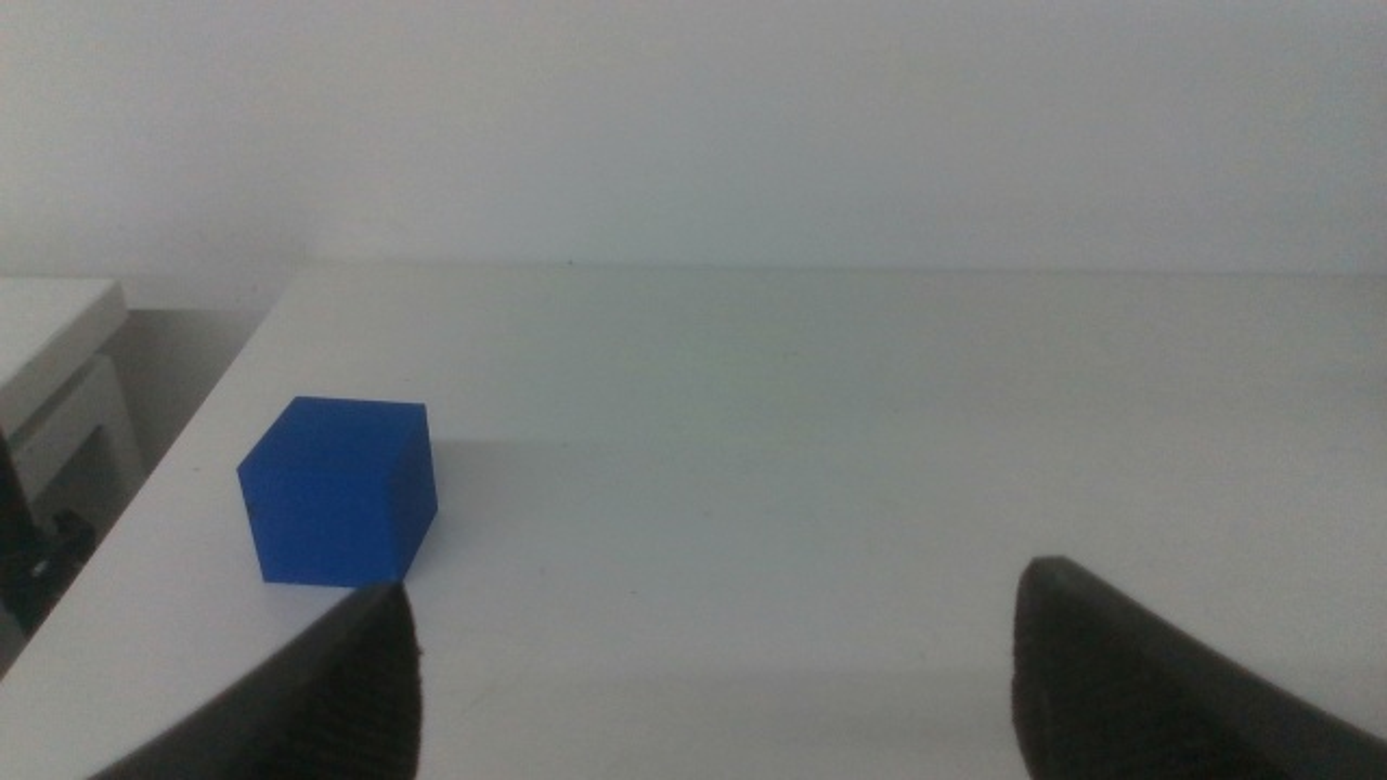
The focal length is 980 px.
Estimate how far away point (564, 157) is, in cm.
60.1
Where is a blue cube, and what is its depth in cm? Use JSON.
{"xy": [334, 473], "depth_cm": 34.0}
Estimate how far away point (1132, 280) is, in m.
0.632
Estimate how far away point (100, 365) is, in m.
0.607
